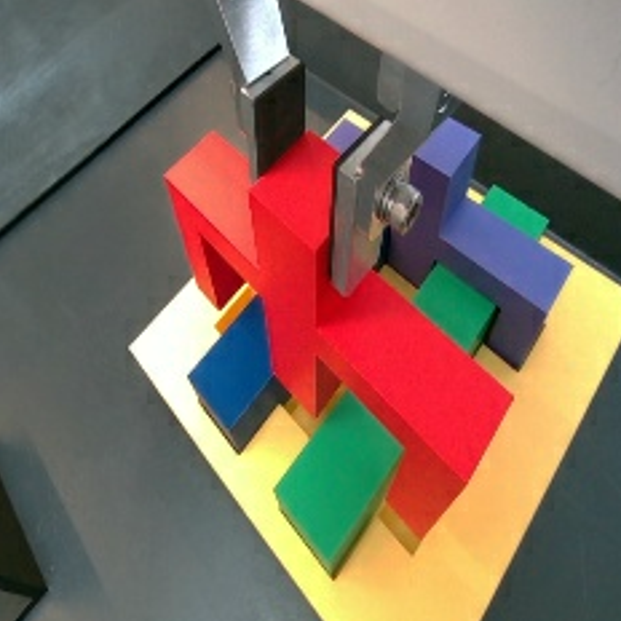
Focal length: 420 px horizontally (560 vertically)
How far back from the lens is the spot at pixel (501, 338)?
That's 24.5 cm.
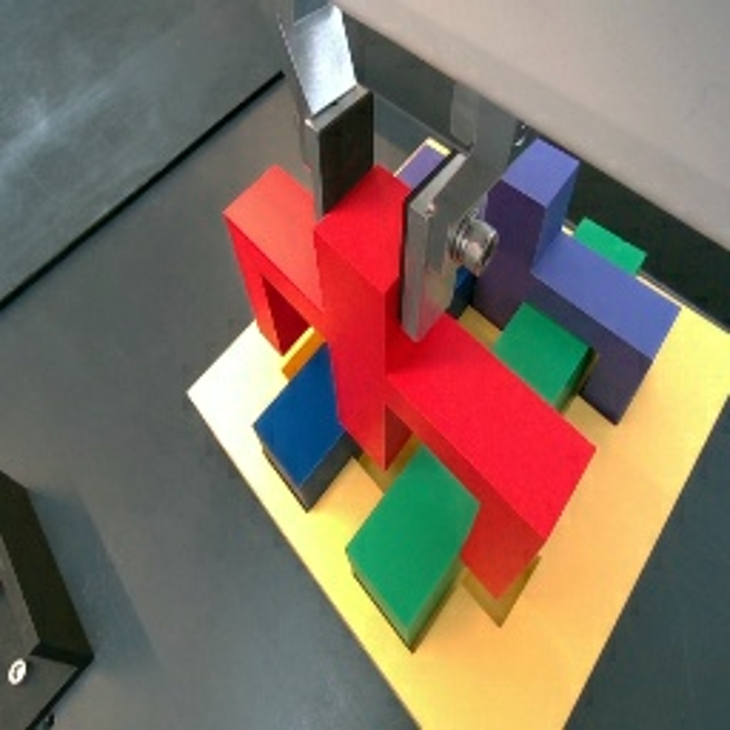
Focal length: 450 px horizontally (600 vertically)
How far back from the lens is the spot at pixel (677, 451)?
That's 22.4 cm.
